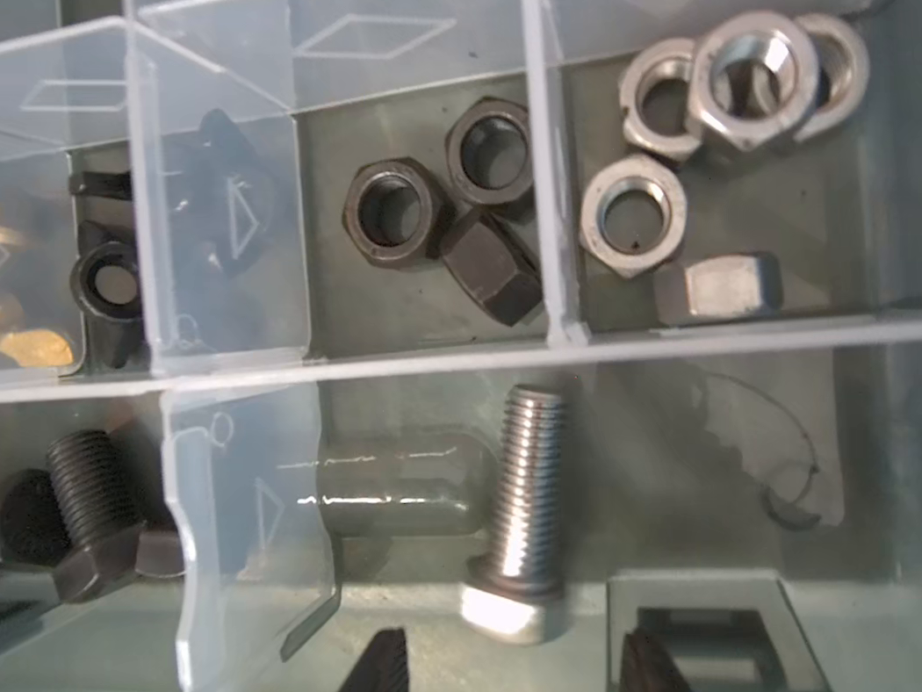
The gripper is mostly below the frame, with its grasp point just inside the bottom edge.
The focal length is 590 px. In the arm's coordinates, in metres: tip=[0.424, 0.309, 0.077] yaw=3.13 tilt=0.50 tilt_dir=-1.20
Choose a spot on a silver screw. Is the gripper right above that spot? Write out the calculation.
Silver screw: at (524, 486)
Spot straight below the gripper: (546, 554)
Gap right in the picture ~ -0.005 m
Gap up in the picture ~ 0.014 m
Picture right, in the arm's axes = (cos(yaw), sin(yaw)) = (cos(3.13), sin(3.13)) = (-1.000, 0.012)
Picture up, in the arm's axes = (-sin(yaw), cos(yaw)) = (-0.012, -1.000)
Move = gap right * picture right + gap up * picture up = -0.005 * (-1.000, 0.012) + 0.014 * (-0.012, -1.000) = (0.005, -0.014) m
Target = tip + move = (0.424, 0.309) + (0.005, -0.014) = (0.429, 0.295) m
Distance to move = sqrt(0.005**2 + (-0.014)**2) = 0.015 m
Lined up (within 0.02 m)? 0.015 < 0.02, so yes
